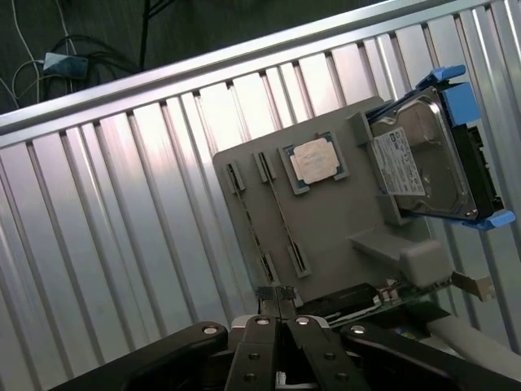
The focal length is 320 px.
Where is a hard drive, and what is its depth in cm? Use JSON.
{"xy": [427, 158], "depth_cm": 25.1}
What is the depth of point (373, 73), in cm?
37.3
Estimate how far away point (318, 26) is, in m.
0.370
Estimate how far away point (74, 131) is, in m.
0.365
